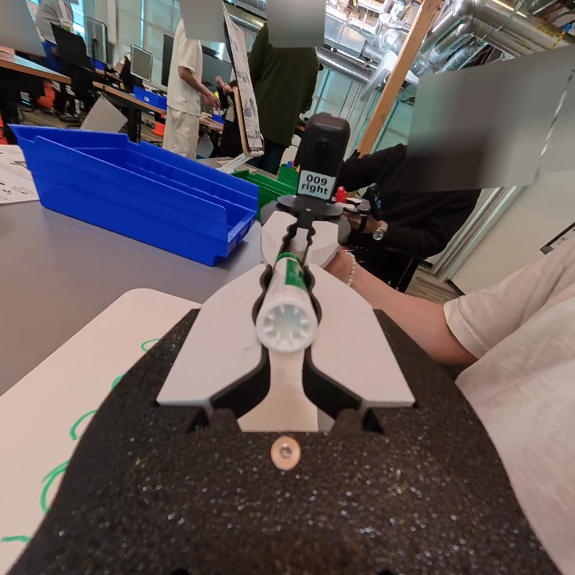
**Given point [479, 207] and point [189, 291], return the one closer to the camera.**
point [189, 291]

**How far away does point [422, 29] sit from the point where this was shot, in cm? Round it.**
275 centimetres

**what is distance between point [189, 291] and point [237, 34]
Use cm. Round it.**
120 centimetres

**What's the depth of point [29, 325] in this frame, in cm? Round it.**
21 centimetres

**Tell which is farther away: point [358, 206] or point [432, 347].**
point [358, 206]

**What distance is there between point [479, 207] and point [358, 206], in cm? Round it.**
359 centimetres

